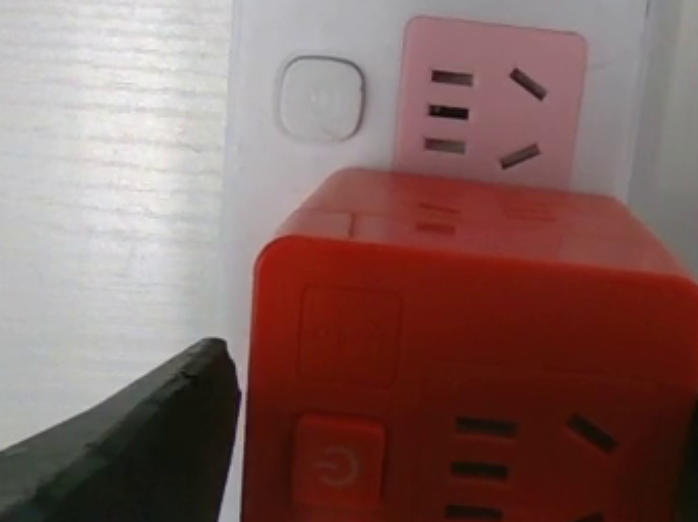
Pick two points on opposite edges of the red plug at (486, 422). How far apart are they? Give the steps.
Real size ~ 5.7 cm
Edges: (247, 396), (682, 444)
Size in pixels = sqrt((682 - 247)**2 + (444 - 396)**2) = 438 px
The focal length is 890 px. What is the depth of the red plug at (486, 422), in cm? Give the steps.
Depth = focal length * real size / size in pixels = 890 * 5.7 / 438 = 11.6 cm
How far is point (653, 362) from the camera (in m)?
0.115
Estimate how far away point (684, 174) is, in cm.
19.7
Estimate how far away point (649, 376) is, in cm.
11.5
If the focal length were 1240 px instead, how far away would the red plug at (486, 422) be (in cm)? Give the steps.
Depth = focal length * real size / size in pixels = 1240 * 5.7 / 438 = 16.1 cm
